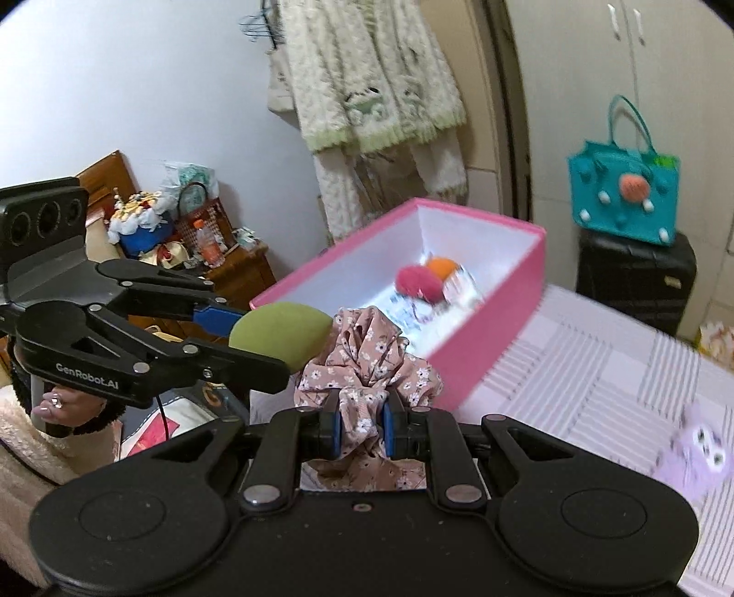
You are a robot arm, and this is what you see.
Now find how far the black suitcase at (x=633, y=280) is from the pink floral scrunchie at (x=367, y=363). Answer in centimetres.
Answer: 84.3 cm.
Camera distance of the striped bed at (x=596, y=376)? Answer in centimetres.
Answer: 29.7 cm.
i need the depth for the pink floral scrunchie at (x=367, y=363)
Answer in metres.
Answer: 0.157 m.
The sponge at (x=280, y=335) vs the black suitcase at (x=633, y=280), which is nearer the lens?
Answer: The sponge.
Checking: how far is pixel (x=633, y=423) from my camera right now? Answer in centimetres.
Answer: 24.3 cm.
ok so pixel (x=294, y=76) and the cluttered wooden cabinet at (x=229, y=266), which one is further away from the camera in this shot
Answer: The cluttered wooden cabinet at (x=229, y=266).
